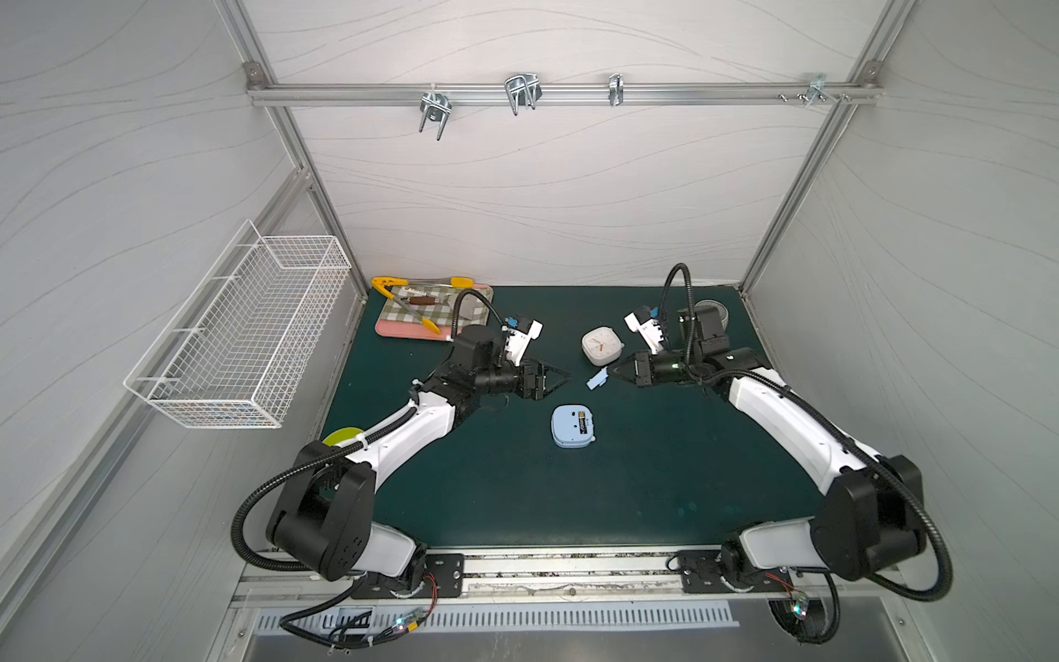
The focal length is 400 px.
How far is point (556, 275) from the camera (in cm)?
124.8
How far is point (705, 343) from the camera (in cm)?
65.1
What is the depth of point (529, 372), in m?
0.720
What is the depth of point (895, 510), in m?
0.458
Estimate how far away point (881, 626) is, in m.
0.722
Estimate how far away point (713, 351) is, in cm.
65.3
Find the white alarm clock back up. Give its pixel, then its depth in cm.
(603, 345), 106.3 cm
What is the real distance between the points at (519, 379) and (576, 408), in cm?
25.8
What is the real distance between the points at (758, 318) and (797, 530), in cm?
83.2
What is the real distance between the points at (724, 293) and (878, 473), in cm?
90.3
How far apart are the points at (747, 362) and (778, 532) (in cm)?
24.4
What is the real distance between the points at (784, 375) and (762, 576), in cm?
57.0
